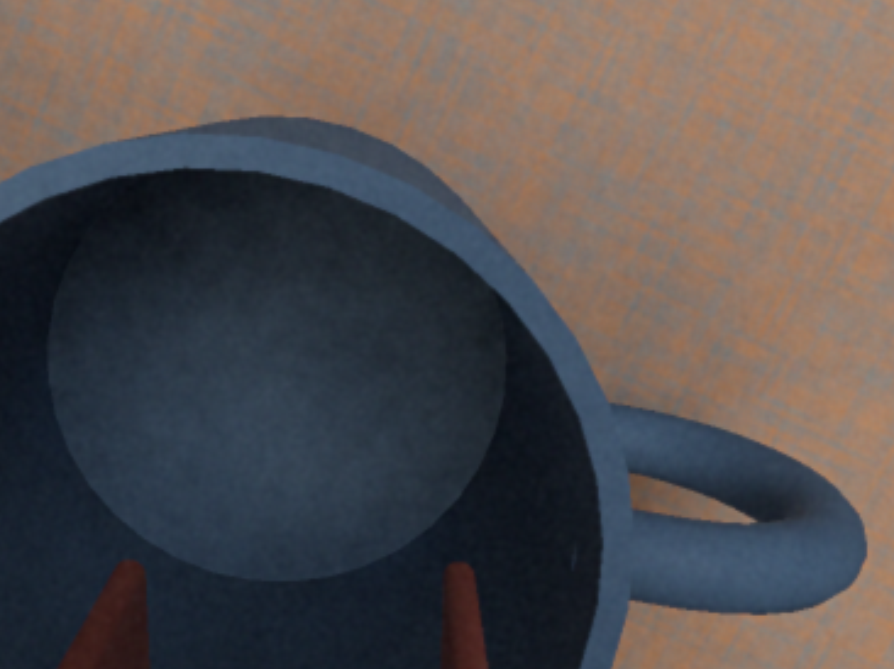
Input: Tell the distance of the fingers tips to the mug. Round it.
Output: 3 in
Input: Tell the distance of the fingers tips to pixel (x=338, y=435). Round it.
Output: 3 in
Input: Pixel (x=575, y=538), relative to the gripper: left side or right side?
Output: Right
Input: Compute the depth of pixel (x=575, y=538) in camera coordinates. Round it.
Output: 5 in
